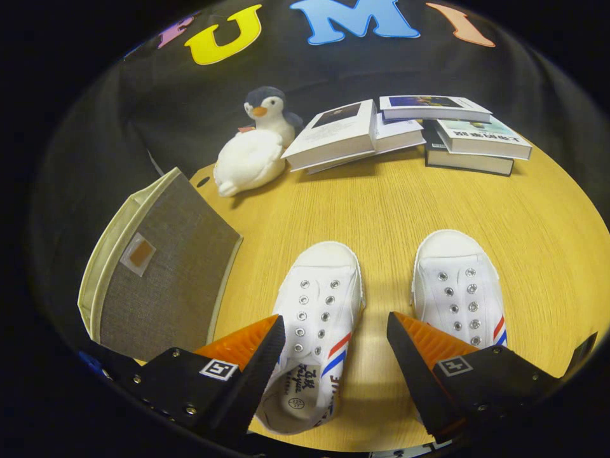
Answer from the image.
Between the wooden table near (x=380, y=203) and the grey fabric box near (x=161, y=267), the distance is 0.312 m.
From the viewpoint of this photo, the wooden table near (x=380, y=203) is 0.290 m away.
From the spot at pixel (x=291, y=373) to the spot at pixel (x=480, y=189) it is 0.364 m.
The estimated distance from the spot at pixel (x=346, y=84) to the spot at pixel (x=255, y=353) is 0.758 m.
